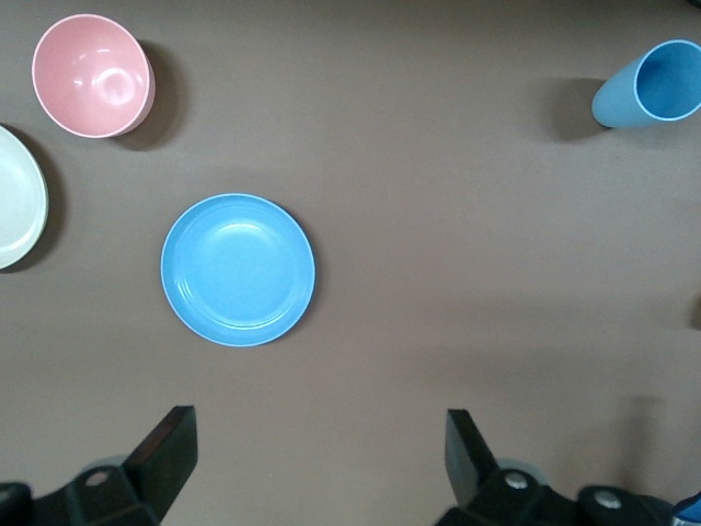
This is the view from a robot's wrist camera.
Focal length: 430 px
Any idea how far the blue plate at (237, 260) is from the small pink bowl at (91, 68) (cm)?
Just about 29.5cm.
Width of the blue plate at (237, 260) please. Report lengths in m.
The blue plate at (237, 260): about 0.198m.
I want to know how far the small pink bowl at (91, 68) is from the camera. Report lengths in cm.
Depth: 51.9cm.
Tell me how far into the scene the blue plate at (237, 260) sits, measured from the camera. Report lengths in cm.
It's about 55.7cm away.
